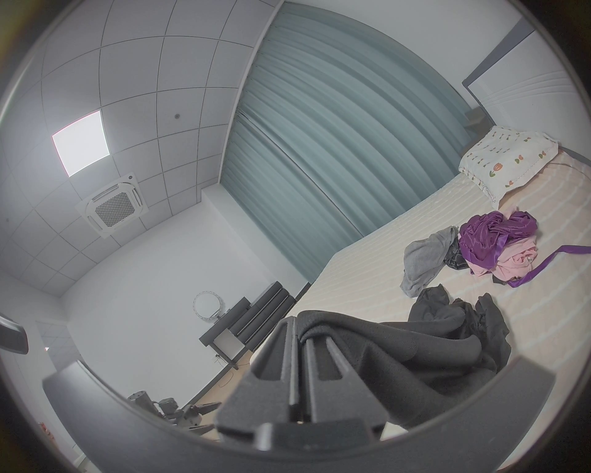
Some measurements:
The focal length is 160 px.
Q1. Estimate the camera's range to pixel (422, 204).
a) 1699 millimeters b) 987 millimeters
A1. b

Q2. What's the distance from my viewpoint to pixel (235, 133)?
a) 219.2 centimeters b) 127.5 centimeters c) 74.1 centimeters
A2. a

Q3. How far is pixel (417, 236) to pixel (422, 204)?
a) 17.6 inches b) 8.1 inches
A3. a

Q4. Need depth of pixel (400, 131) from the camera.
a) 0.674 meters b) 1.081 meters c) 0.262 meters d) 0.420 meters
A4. b

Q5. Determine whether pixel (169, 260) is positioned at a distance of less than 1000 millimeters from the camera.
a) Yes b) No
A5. b

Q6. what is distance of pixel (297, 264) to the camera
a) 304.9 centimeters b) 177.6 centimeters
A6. a

